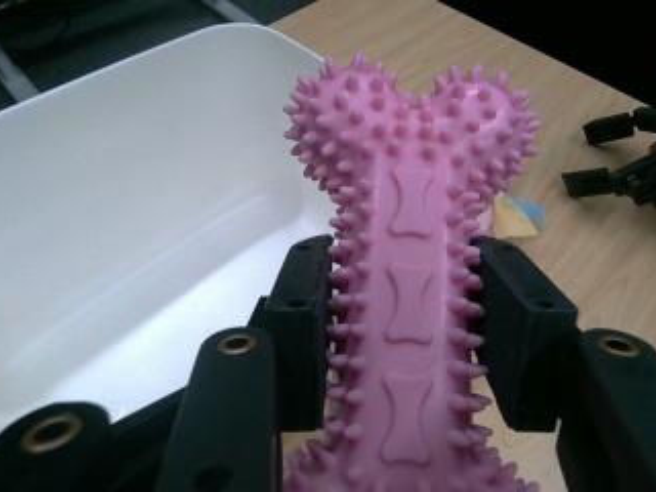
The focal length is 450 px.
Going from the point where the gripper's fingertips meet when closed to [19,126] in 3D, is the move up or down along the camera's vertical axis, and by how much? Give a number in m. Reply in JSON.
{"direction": "up", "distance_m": 0.065}

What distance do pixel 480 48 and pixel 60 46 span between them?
63.03 inches

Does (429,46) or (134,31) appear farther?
(134,31)

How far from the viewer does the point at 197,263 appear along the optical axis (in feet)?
1.11

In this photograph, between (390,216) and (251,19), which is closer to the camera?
(390,216)

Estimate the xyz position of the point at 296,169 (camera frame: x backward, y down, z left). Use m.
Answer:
(-0.341, -0.059, 0.024)

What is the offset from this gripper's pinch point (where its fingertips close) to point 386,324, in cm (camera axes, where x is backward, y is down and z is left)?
(3.7, 0.7, 0.8)

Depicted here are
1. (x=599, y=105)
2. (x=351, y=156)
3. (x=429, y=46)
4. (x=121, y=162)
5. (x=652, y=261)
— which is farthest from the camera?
(x=429, y=46)

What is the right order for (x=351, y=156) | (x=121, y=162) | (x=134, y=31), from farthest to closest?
1. (x=134, y=31)
2. (x=121, y=162)
3. (x=351, y=156)

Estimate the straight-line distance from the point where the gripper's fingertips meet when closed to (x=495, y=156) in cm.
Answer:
3.8

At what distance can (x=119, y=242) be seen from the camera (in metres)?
0.31

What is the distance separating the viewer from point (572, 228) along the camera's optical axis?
1.197 ft

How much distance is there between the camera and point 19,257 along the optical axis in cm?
26.7

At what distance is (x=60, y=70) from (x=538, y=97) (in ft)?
5.15

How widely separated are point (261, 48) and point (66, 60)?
1594 mm

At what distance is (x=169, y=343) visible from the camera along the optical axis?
1.003 feet

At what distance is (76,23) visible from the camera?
1657 millimetres

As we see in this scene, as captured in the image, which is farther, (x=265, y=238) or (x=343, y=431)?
(x=265, y=238)

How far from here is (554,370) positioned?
0.07m

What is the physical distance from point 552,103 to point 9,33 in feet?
6.15

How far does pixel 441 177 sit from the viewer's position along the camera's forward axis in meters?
0.08

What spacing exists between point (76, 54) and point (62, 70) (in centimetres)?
9.7

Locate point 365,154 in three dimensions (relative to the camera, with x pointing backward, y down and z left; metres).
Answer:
(-0.085, -0.018, -0.007)

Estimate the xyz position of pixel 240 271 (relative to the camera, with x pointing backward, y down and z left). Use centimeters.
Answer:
(-33.7, 1.9, 6.5)

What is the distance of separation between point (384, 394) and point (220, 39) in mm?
258

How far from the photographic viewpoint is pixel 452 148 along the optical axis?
0.09 meters

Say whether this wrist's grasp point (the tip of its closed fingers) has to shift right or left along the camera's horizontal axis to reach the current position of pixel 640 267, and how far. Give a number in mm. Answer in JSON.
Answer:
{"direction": "right", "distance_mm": 236}
